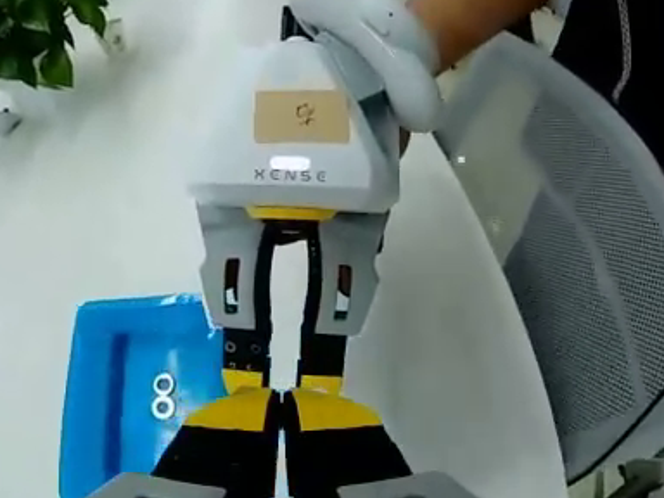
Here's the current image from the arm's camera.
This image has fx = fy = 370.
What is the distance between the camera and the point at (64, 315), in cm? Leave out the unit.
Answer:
28.7
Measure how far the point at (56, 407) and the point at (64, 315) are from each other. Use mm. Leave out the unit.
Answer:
96
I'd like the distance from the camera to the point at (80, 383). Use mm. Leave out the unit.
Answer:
213
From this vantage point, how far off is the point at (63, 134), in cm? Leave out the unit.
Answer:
45.8
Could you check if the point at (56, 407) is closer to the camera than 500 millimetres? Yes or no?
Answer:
Yes
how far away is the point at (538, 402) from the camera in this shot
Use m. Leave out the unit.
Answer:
0.253
